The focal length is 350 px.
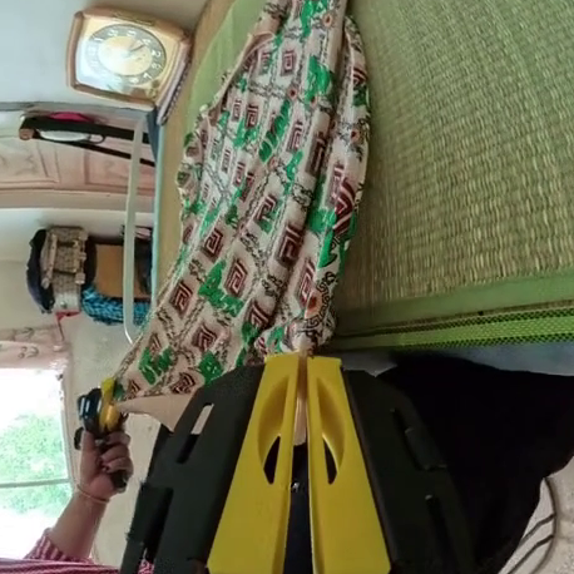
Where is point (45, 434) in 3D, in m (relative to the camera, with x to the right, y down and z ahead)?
(-2.317, 1.255, 2.730)

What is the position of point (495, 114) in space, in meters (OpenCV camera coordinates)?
(0.142, -0.129, 0.215)

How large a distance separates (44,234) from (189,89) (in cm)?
183.8

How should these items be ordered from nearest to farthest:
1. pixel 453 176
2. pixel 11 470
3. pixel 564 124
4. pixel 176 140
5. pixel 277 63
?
1. pixel 564 124
2. pixel 453 176
3. pixel 277 63
4. pixel 176 140
5. pixel 11 470

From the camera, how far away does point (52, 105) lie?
126.1 centimetres

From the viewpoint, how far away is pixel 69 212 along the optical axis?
2.195 m

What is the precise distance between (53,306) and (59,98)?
5.337ft

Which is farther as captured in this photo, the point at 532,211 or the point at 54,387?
the point at 54,387

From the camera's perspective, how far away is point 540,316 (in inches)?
7.01

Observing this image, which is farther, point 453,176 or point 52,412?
point 52,412

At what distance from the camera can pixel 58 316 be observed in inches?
111.45

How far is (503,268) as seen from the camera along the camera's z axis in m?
0.203

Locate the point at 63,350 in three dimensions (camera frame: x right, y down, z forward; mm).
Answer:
(-1984, 466, 2778)

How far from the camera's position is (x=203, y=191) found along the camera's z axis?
787 millimetres

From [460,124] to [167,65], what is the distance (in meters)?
1.254

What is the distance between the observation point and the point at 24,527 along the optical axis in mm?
2389

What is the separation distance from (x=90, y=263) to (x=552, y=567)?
3.052 m

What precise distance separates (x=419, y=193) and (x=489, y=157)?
6.4 cm

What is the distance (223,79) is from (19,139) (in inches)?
54.17

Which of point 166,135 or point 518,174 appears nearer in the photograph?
point 518,174

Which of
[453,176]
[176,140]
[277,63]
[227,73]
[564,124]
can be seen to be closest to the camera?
[564,124]

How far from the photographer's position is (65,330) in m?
2.862

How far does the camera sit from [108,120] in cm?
141.7
